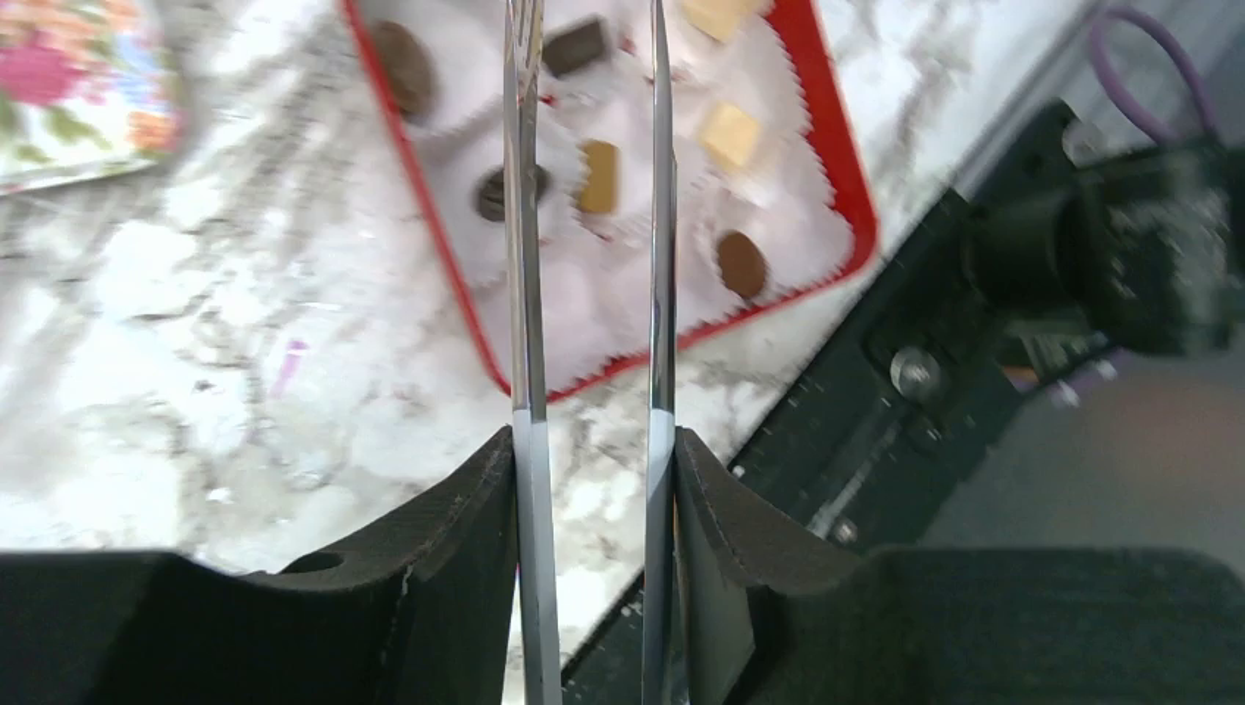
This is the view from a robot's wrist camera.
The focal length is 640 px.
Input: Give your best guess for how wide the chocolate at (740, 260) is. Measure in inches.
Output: 1.2 in.
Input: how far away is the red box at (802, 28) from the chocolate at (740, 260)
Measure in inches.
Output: 4.2 in.
